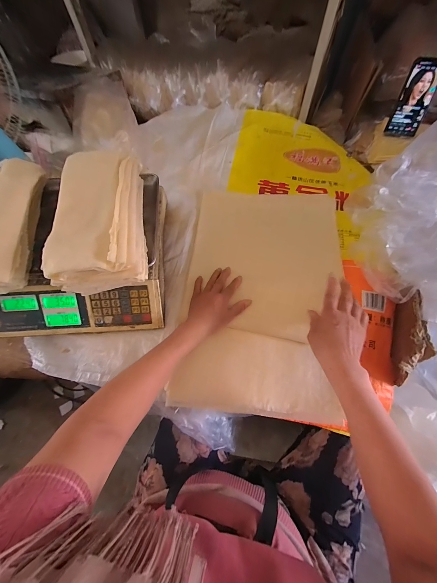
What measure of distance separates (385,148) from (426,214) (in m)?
0.375

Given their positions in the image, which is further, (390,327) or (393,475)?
(390,327)

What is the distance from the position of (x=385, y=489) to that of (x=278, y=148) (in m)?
0.771

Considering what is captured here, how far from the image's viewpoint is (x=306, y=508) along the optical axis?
1.372 ft

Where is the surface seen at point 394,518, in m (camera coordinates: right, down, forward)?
(0.187, 0.241, 0.251)

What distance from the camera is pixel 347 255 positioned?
20.05 inches

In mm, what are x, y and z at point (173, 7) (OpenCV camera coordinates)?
(-189, -1182, 981)

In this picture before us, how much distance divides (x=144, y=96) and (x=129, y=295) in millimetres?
781

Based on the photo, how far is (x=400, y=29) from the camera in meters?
0.676

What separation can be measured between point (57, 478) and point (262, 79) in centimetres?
101.8

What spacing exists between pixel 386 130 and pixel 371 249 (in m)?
0.434

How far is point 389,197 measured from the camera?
0.453m

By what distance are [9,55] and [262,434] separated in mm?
1883

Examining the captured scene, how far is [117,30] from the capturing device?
101.9cm

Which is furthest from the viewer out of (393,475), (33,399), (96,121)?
(33,399)

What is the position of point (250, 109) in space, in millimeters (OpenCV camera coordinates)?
(102, -583, 754)

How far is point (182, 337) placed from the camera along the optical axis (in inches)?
15.69

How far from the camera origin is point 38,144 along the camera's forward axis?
67.2cm

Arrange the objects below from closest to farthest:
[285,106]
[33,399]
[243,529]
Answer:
[243,529] → [285,106] → [33,399]

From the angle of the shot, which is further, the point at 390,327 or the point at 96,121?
the point at 96,121

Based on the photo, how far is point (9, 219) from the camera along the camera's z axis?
0.363 meters

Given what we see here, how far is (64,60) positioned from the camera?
0.993 m

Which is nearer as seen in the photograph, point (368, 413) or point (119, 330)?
point (368, 413)
